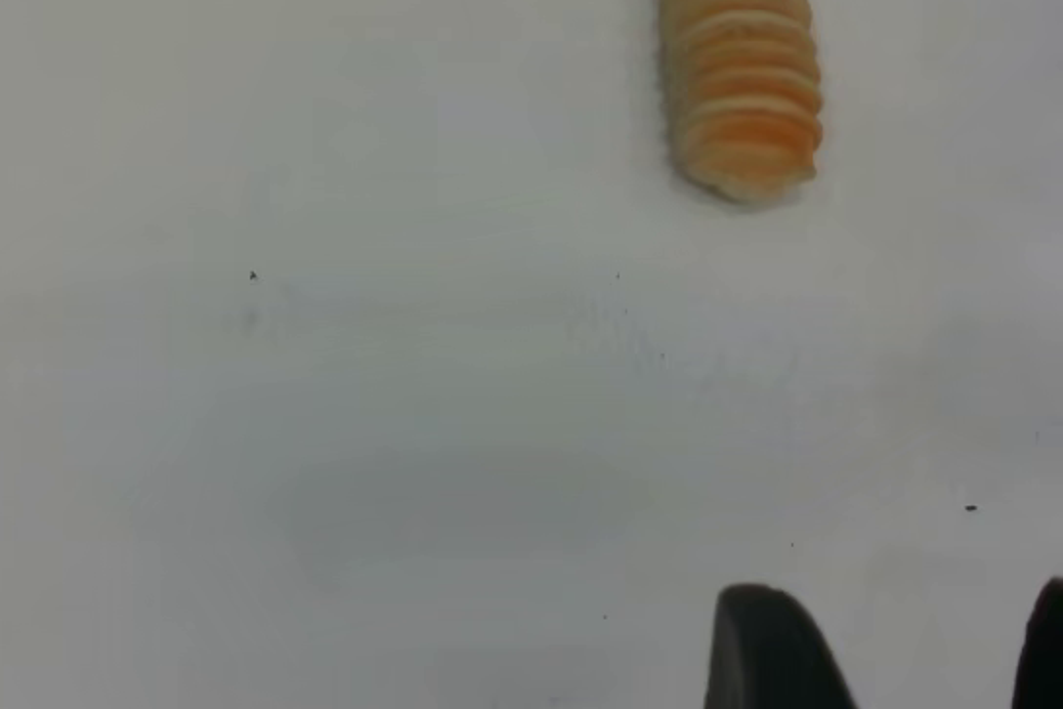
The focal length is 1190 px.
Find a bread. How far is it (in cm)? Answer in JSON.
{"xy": [739, 57], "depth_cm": 50.2}
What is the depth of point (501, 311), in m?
0.499
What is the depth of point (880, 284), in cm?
50.1
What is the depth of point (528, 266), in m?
0.508
